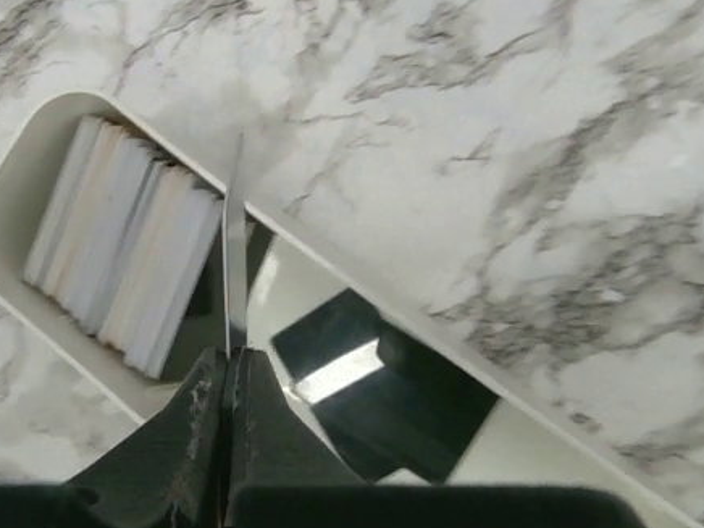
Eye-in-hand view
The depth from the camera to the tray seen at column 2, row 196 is 0.30m.
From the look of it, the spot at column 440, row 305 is 0.33m from the camera.
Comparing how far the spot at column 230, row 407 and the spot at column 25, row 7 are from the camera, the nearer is the spot at column 230, row 407.
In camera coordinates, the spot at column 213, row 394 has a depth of 0.11m.
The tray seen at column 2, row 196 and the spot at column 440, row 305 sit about 0.21m from each other.
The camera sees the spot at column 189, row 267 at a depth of 0.30m.
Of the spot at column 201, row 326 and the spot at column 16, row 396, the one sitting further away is the spot at column 16, row 396.
